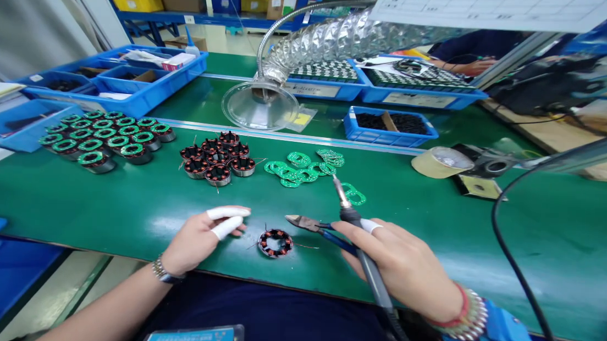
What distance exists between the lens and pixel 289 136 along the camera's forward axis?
490mm

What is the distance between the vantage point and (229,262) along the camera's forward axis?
0.245 metres

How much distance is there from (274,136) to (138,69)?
1.936ft

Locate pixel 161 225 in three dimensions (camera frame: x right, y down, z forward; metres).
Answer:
(-0.235, 0.125, 0.237)

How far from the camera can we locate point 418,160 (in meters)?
0.504

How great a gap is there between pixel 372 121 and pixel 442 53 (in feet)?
3.449

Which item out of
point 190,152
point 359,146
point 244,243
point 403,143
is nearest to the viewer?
point 244,243

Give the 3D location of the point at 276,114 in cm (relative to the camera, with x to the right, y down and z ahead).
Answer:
(-7.6, -21.1, 48.2)

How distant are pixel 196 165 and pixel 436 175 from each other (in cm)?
53.6

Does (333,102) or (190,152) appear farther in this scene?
(333,102)

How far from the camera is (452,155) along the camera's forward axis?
0.520m

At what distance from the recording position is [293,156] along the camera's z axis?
42.0 cm

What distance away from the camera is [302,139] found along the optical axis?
0.494m

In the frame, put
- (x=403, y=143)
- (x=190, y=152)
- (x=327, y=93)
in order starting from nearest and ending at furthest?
(x=190, y=152), (x=403, y=143), (x=327, y=93)

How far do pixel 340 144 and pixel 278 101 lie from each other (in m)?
0.221

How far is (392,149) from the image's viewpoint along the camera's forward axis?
1.777ft

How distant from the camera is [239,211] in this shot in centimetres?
23.7

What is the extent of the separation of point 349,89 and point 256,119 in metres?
0.400

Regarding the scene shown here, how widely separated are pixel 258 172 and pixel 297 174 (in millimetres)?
85

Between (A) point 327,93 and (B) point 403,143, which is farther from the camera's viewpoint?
(A) point 327,93

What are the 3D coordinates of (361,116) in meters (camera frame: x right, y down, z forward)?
(0.157, -0.208, 0.571)

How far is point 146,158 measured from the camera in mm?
310

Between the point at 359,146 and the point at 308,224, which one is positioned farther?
the point at 359,146
